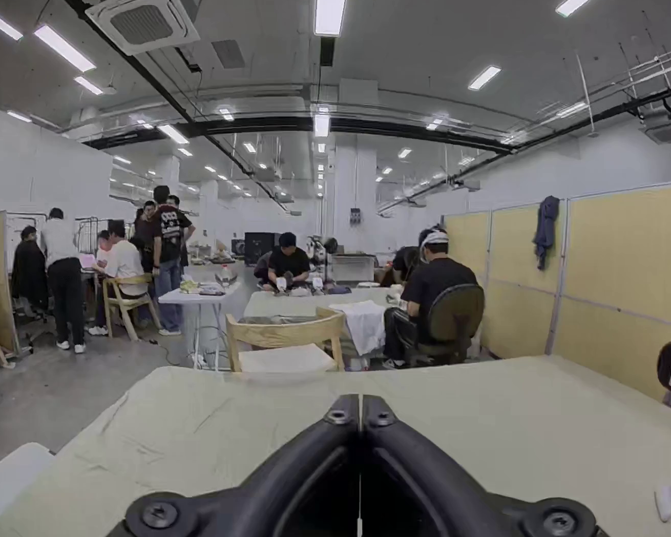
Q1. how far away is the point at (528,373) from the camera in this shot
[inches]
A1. 41.8 in

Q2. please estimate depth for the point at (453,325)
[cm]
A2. 167.8 cm

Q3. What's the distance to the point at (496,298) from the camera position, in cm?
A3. 235.9 cm

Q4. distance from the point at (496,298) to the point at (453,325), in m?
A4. 1.002 m

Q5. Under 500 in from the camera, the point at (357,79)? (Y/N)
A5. Y

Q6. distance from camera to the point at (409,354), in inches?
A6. 78.3 in

